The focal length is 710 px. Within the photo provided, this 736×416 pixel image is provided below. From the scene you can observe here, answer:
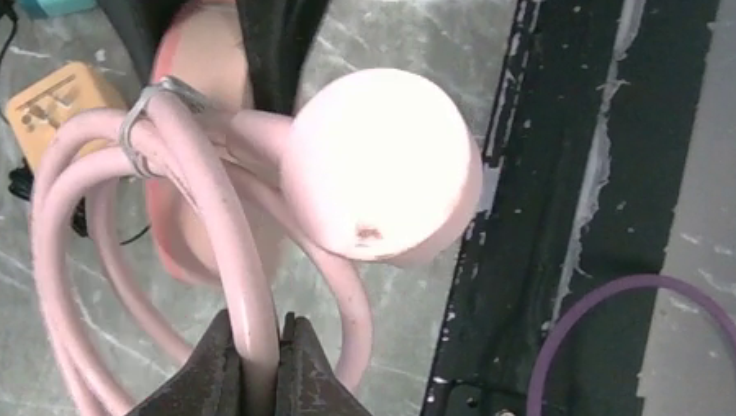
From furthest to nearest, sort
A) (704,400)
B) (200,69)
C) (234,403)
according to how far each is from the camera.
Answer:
(704,400) → (200,69) → (234,403)

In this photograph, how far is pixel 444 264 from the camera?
0.443m

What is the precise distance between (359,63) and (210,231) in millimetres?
347

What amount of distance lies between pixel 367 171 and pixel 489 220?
332mm

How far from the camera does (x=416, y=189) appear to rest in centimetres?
12.0

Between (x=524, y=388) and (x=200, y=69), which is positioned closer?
(x=200, y=69)

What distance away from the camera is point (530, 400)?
428 millimetres

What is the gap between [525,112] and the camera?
0.452 meters

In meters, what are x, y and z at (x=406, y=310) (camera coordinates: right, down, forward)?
(0.023, 0.064, 0.440)

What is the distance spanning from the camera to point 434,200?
0.392 feet

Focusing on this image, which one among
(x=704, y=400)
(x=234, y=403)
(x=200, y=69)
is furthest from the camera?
(x=704, y=400)

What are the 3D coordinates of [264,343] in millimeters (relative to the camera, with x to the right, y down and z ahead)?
(-17, 22, 115)

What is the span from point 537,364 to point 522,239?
0.076m

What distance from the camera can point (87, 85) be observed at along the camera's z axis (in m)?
0.392

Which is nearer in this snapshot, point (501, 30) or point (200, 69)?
point (200, 69)

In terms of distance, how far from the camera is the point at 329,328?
0.438m

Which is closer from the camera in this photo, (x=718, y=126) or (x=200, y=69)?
(x=200, y=69)

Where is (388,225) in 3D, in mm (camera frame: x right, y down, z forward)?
(3, 3, 120)

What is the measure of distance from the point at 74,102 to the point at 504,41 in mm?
264

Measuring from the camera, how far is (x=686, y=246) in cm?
44.1

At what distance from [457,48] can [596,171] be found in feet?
0.375

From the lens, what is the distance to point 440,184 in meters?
0.120

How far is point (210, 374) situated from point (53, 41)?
0.423 metres
